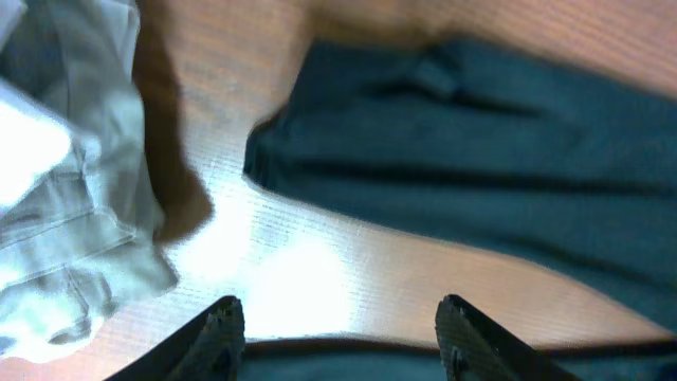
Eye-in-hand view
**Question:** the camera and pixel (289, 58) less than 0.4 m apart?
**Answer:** yes

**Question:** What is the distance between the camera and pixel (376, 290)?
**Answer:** 0.245 m

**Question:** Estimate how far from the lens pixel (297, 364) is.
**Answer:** 0.259 m

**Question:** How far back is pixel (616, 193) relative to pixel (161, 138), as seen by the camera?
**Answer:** 0.044 m

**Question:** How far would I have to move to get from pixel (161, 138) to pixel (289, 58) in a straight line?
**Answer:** 0.087 m

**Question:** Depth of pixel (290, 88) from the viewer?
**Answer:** 0.196 m

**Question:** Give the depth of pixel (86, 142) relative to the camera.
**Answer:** 0.148 m

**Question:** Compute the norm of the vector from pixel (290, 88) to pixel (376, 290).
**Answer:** 0.149 m

